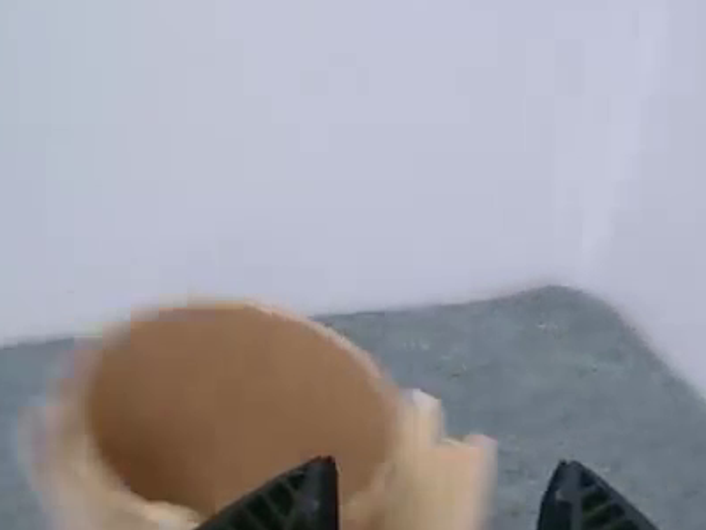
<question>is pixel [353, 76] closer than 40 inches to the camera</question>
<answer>Yes</answer>
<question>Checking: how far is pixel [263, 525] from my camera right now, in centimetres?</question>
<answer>10.6 centimetres</answer>
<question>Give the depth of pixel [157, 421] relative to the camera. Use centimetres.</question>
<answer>22.4 centimetres</answer>
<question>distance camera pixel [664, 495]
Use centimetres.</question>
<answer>44.2 centimetres</answer>
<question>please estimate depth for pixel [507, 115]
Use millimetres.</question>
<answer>545 millimetres</answer>
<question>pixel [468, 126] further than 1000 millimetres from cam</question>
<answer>No</answer>
